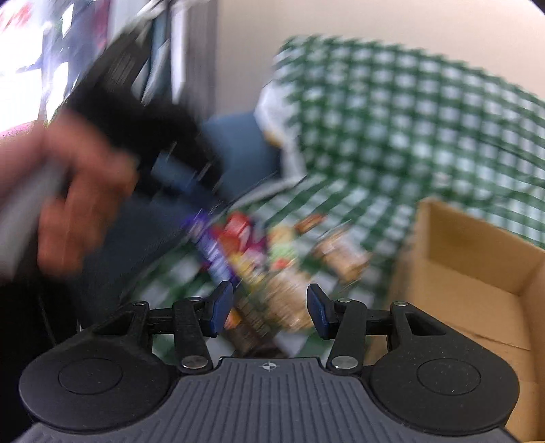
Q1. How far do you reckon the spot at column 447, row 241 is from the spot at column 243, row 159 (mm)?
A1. roughly 406 mm

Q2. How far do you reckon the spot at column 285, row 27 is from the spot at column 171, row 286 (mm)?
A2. roughly 906 mm

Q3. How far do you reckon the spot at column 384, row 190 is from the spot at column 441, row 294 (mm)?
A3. roughly 320 mm

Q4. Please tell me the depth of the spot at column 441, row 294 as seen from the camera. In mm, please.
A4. It's 316 mm away.

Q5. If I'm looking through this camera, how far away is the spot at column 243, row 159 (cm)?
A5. Estimated at 50.4 cm.

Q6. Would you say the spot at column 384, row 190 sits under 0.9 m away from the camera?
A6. yes

